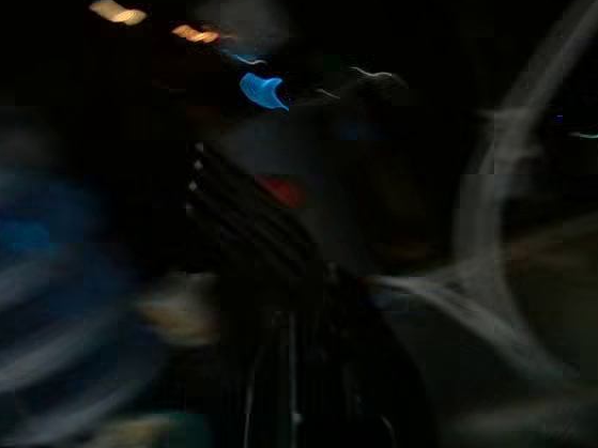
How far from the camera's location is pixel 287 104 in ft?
1.518

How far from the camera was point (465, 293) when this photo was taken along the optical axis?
1.506 feet

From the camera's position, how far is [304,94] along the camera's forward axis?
461 millimetres

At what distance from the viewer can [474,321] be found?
17.97 inches

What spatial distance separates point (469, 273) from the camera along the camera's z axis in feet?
1.537

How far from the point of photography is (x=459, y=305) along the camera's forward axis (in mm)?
459

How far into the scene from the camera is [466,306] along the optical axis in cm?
45.4

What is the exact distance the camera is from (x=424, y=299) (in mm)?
483

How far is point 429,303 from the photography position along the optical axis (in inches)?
18.85
